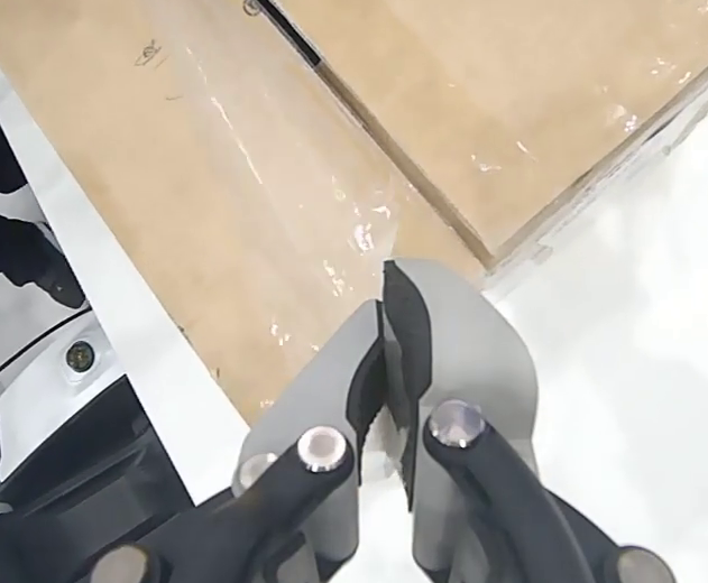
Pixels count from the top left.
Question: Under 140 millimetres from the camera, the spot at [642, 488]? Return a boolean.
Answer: False

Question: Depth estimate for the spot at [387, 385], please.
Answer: I'd estimate 116 millimetres.

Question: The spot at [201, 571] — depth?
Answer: Approximately 71 millimetres.

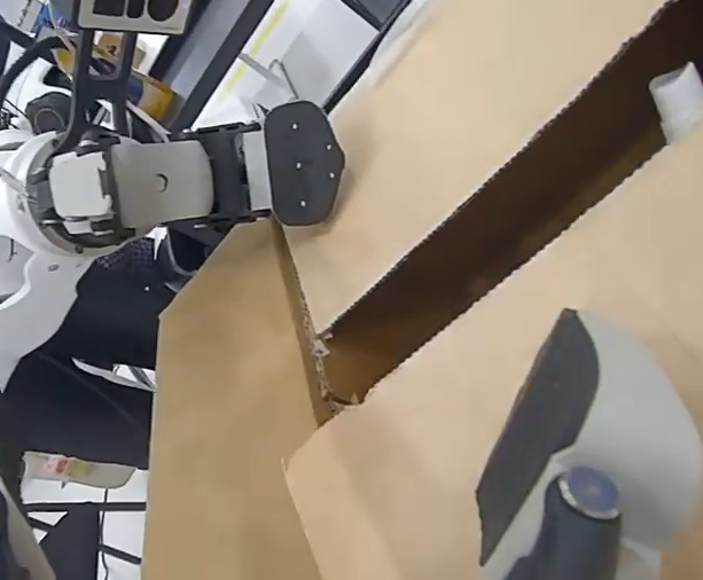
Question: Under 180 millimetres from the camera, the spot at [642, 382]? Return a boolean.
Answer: True

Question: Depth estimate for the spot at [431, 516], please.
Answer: I'd estimate 165 millimetres.

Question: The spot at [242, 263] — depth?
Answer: Approximately 315 millimetres.

